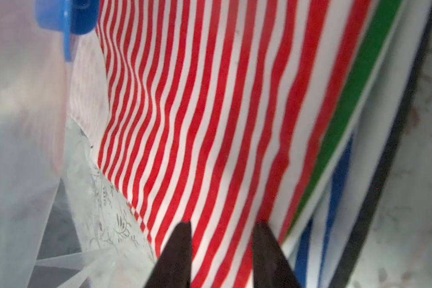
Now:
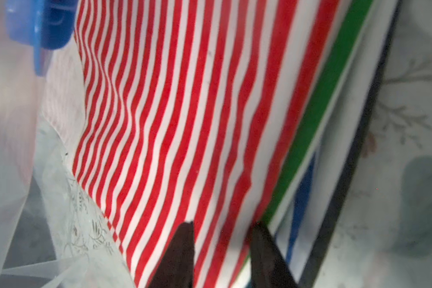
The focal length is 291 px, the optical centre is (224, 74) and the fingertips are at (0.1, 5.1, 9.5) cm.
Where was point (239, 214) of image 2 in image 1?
[278, 195]
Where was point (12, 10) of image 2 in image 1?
out of view
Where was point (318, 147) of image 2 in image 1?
[357, 122]
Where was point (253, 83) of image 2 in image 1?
[289, 57]
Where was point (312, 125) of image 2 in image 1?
[353, 96]
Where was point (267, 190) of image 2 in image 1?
[306, 168]
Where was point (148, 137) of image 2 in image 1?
[174, 124]
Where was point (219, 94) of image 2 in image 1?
[249, 73]
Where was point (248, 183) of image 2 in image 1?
[286, 162]
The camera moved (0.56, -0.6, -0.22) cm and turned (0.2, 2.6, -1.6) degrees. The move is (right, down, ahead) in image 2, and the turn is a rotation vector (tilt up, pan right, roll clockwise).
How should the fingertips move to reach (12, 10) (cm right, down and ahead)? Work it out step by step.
In image 1: out of view, so can't triangulate
Depth: about 9.3 cm
Right of the camera = (x - centre x) * depth / focal length = (12 - 224) * 9.3 / 291 = -6.8 cm
Down from the camera = (y - centre y) * depth / focal length = (10 - 74) * 9.3 / 291 = -2.0 cm
Offset = (right, down, depth) - fingertips = (-6.8, -2.0, 9.3) - (0.1, 5.1, 9.5) = (-6.9, -7.1, -0.2) cm
Would closing now pinch that exact spot? no
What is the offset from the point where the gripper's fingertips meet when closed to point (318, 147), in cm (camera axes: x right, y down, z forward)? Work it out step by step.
In image 1: (357, 122)
Lens distortion: small
With the camera's turn undone = (357, 122) rotated by (-0.2, -2.6, 1.6) degrees = (340, 126)
Disparity in x = 340 - 318 = 22 px
Pixels from centre = 340 - 224 = 116 px
Depth = (focal length * move right - pixels from centre * move ahead) / disparity = (291 * 0.56 - 116 * (-0.22)) / 22 = (162.96 - (-25.52)) / 22 = 188.48 / 22 = 8.6 cm
Right of the camera: about 2.8 cm
Down from the camera: about 2.0 cm
Offset = (right, down, depth) - fingertips = (2.8, 2.0, 8.6) - (0.1, 5.1, 9.5) = (2.7, -3.1, -0.9) cm
Would closing now pinch that exact spot? no
